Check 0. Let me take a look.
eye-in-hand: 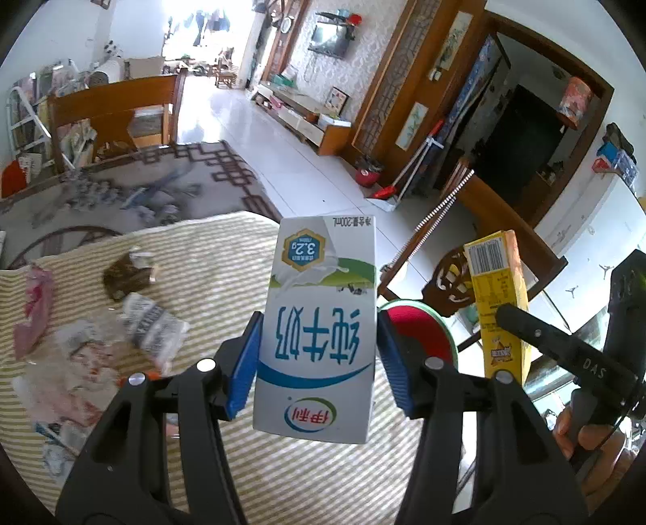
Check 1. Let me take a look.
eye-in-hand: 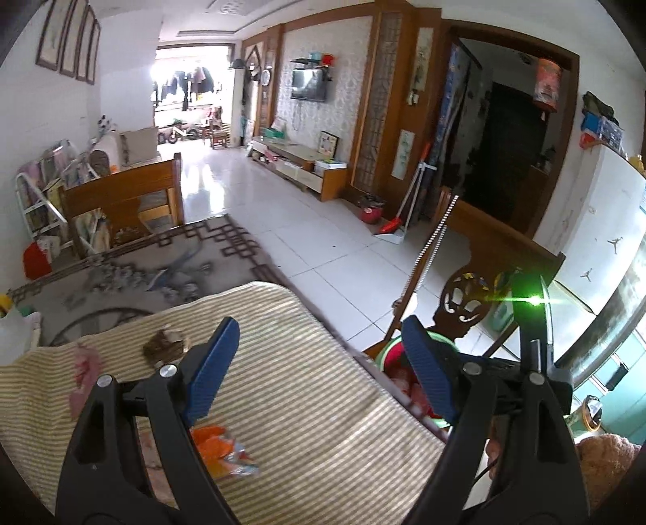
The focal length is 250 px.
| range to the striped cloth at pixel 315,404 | 319 mm. |
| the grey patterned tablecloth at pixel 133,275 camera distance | 466 mm. |
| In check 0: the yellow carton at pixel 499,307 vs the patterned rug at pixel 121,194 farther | The patterned rug. |
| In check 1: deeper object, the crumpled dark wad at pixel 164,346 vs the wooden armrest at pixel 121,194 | The wooden armrest. |
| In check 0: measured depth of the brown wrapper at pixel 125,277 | 255 mm. |
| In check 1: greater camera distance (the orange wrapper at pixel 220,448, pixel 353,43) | Pixel 353,43. |
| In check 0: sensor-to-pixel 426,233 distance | 643 mm. |
